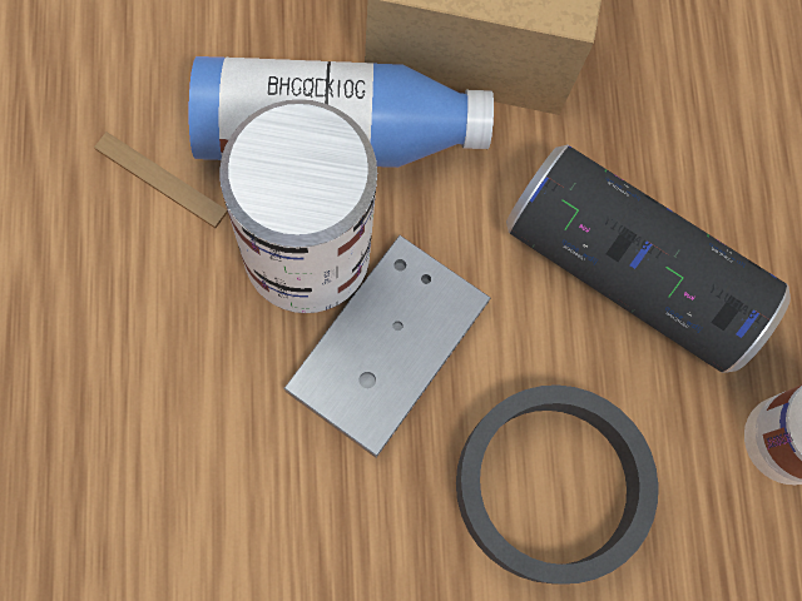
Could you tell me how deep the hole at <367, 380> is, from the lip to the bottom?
~6 millimeters.
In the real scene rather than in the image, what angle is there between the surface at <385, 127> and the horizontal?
~37 deg.
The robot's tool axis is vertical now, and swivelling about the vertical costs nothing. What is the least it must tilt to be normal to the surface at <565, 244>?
~58 deg.
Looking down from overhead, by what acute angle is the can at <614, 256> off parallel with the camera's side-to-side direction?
~35 deg.
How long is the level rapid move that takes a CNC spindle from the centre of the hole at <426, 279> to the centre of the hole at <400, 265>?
~15 millimeters.
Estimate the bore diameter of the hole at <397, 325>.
~5 millimeters.
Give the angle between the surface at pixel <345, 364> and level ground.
~0 deg.
